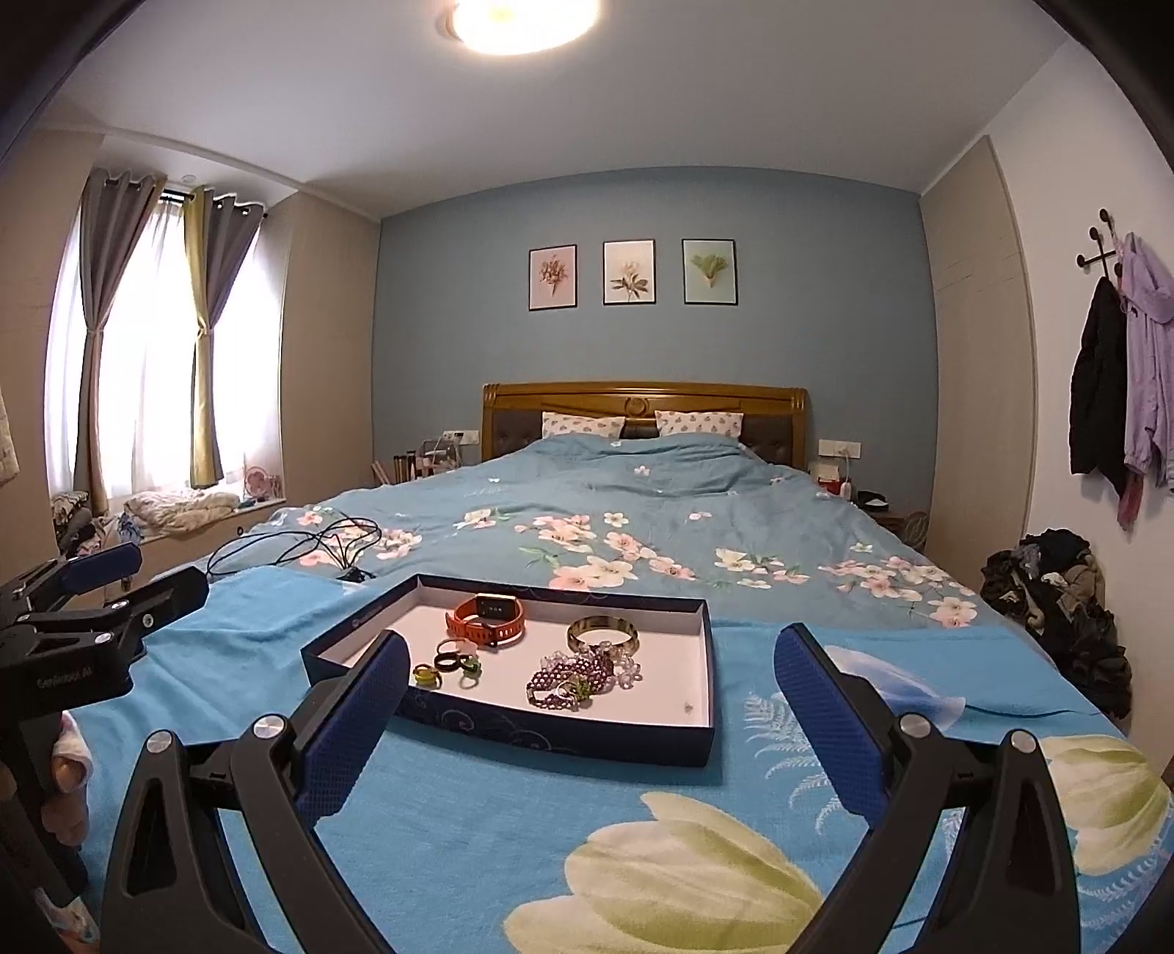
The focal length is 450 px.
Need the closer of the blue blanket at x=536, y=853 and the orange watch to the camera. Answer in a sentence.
I'd say the blue blanket.
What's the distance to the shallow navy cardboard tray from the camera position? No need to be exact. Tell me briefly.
10 inches, roughly.
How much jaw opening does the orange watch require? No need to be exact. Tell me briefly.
Probably around 3 inches.
